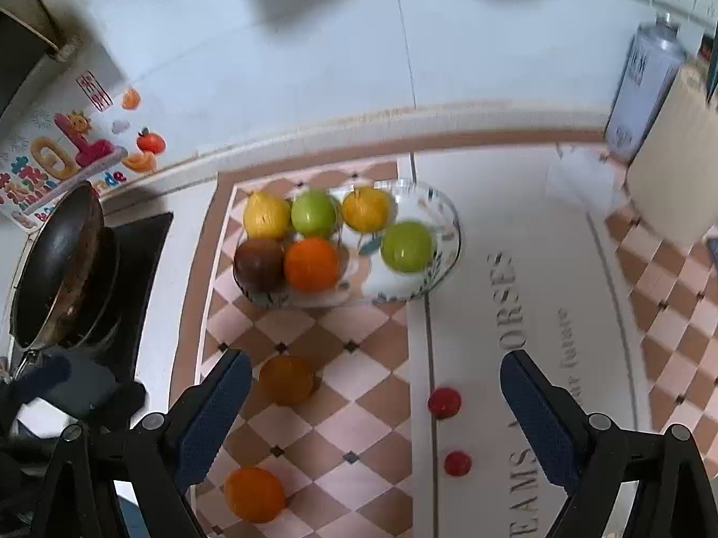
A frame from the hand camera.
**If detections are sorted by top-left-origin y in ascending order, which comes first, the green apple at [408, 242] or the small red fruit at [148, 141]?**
the small red fruit

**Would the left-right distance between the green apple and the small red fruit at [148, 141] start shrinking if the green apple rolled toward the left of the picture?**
yes

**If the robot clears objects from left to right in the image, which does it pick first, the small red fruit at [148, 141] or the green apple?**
the small red fruit

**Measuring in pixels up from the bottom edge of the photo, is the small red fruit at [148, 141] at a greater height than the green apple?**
yes

